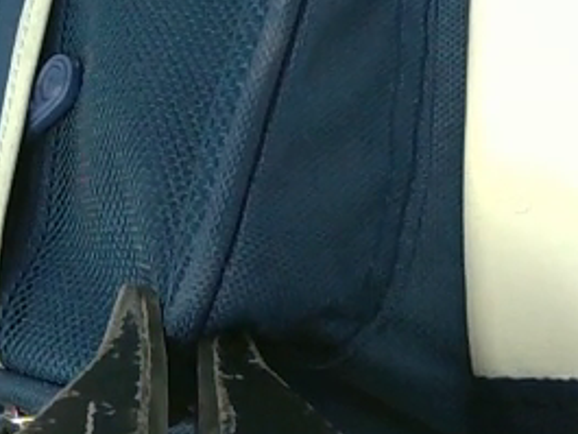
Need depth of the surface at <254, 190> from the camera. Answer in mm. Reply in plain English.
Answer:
Along the camera's viewing axis, the surface at <254, 190> is 132 mm out.
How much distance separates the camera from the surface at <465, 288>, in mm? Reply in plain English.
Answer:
In camera coordinates, the surface at <465, 288> has a depth of 162 mm.
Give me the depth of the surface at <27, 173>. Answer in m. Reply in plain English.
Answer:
The surface at <27, 173> appears at a camera distance of 0.164 m.
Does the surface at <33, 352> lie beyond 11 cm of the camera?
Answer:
yes
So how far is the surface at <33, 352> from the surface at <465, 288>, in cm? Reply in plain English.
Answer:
The distance of the surface at <33, 352> from the surface at <465, 288> is about 8.0 cm.
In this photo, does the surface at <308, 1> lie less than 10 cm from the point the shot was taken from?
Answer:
no
